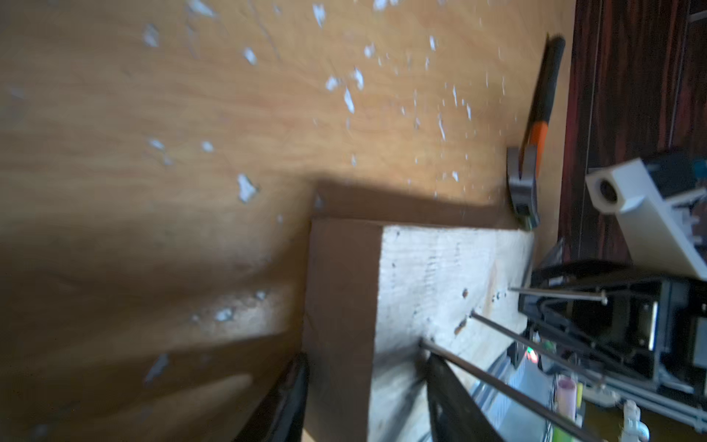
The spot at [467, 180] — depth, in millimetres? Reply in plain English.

The spot at [467, 180] lies at roughly 196 mm from the camera.

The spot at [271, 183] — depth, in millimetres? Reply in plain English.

The spot at [271, 183] lies at roughly 86 mm from the camera.

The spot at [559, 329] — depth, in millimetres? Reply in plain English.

The spot at [559, 329] lies at roughly 205 mm from the camera.

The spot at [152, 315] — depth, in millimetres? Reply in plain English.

The spot at [152, 315] lies at roughly 66 mm from the camera.

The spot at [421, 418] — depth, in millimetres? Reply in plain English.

The spot at [421, 418] lies at roughly 73 mm from the camera.

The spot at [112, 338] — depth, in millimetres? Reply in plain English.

The spot at [112, 338] lies at roughly 61 mm from the camera.

